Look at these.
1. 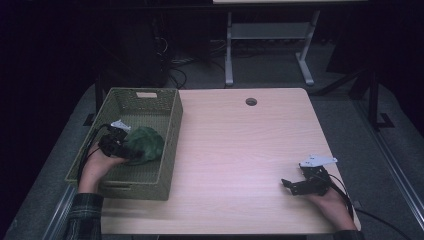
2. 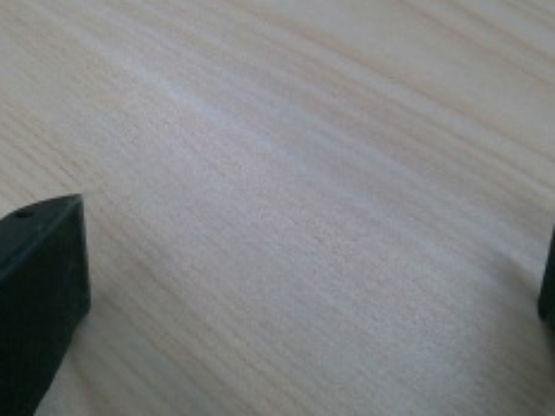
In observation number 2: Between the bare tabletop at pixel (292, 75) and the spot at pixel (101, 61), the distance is 48 mm.
